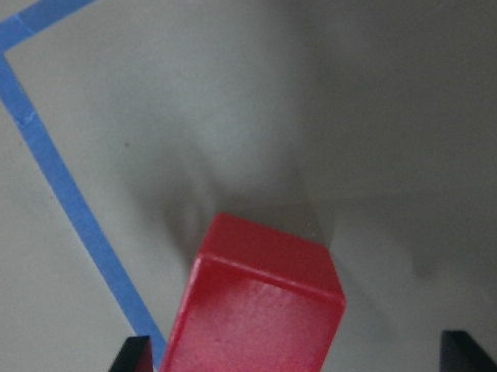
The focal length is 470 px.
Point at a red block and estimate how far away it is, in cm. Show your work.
Pixel: (261, 310)
Opposite edges: (183, 296), (329, 345)
Size in pixels = sqrt((329 - 183)^2 + (345 - 296)^2) = 154 px
Physical size ≈ 4.9 cm
Depth = focal length * physical size / size in pixels = 470 * 4.9 / 154 = 15.0 cm
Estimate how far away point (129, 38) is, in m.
0.18
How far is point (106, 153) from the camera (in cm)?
19.0
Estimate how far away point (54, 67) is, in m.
0.18
